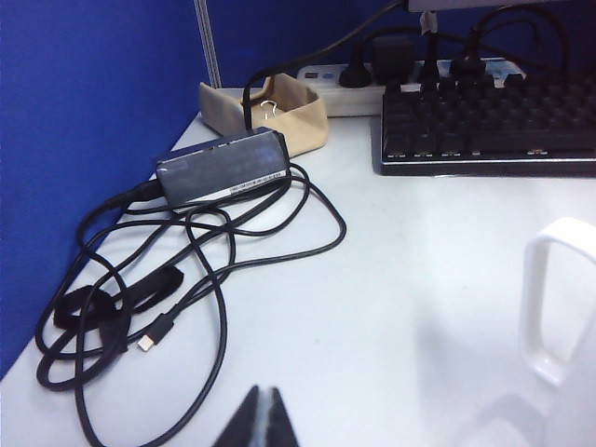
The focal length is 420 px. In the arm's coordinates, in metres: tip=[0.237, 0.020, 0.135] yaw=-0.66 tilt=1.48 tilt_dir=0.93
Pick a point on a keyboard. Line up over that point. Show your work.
Keyboard: at (531, 126)
Where the gripper would land: below the picture
Error right in the picture ≈ 0.200 m
Error up in the picture ≈ 0.311 m
Picture right, in the arm's axes = (cos(yaw), sin(yaw)) = (cos(-0.66), sin(-0.66)) = (0.790, -0.613)
Picture up, in the arm's axes = (-sin(yaw), cos(yaw)) = (0.613, 0.790)
Move = error right × picture right + error up × picture up = 0.200 × (0.790, -0.613) + 0.311 × (0.613, 0.790) = (0.349, 0.123) m
Target = tip + move = (0.237, 0.020) + (0.349, 0.123) = (0.586, 0.143) m
Distance to move = √(0.349² + 0.123²) = 0.370 m
Lined up to begin with (within 0.02 m)? 0.370 ≥ 0.02, so no
